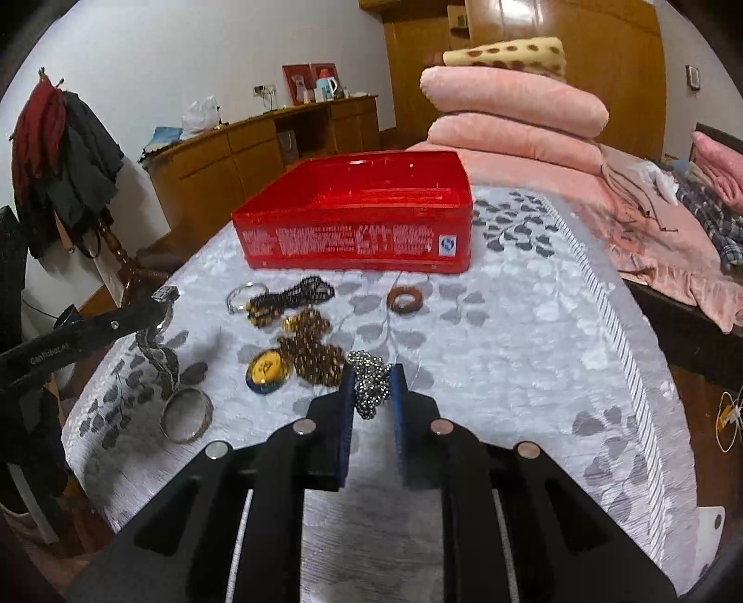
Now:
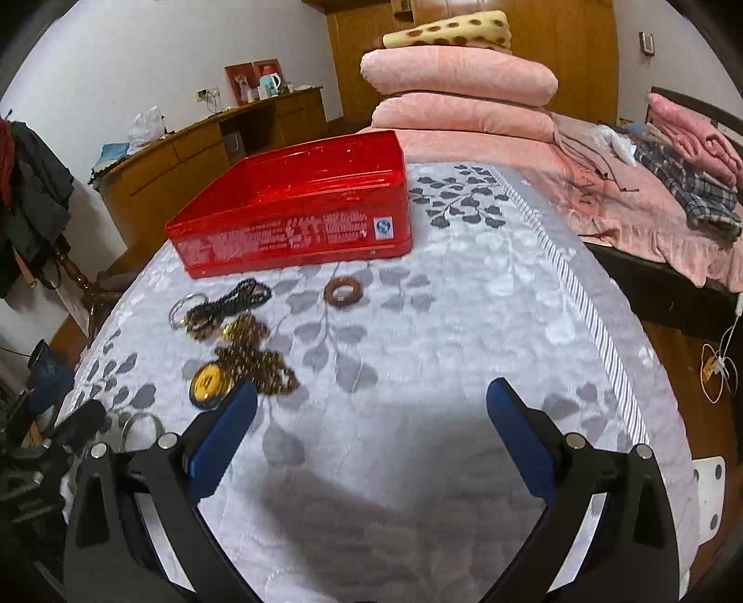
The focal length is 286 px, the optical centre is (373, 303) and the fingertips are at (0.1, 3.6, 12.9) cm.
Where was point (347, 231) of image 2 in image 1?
[413, 243]
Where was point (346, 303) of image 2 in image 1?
[407, 310]
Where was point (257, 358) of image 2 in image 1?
[319, 351]
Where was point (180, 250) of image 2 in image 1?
[244, 239]
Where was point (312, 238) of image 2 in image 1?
[379, 246]
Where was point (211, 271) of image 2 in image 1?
[272, 263]
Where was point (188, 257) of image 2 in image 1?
[250, 247]
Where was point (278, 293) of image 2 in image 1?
[341, 293]
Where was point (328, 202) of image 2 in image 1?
[399, 214]
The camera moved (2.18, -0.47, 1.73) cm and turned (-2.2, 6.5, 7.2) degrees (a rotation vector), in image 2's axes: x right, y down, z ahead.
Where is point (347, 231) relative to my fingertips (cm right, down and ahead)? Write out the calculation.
In image 1: (413, 243)
Lens distortion: too large to triangulate
Estimated depth ≈ 23.1 cm
Right of the camera ≈ -2.2 cm
Down from the camera ≈ -6.0 cm
From the fingertips = (right, down, depth) - fingertips = (-2.2, -6.0, 23.1) - (0.1, 3.6, 12.9) = (-2.3, -9.6, 10.2) cm
Between the fingers? no
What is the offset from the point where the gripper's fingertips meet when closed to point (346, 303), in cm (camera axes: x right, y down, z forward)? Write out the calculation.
In image 1: (407, 310)
Lens distortion: small
Corrected for the turn = (407, 310) rotated by (2.2, -6.5, -7.2) degrees = (374, 297)
Parallax in x = 374 - 346 = 28 px
Pixels from centre = 374 - 373 = 1 px
Depth = (focal length · move right - pixels from centre · move ahead) / parallax = (286 · 2.18 - 1 · 1.73) / 28 = (623.48 - 1.73) / 28 = 621.75 / 28 = 22.2 cm
Right of the camera = (x - centre x) · depth / focal length = (346 - 373) · 22.2 / 286 = -2.1 cm
Down from the camera = (y - centre y) · depth / focal length = (303 - 303) · 22.2 / 286 = 0.0 cm
From the fingertips = (right, down, depth) - fingertips = (-2.1, 0.0, 22.2) - (0.1, 3.6, 12.9) = (-2.2, -3.6, 9.3) cm
Between the fingers? no
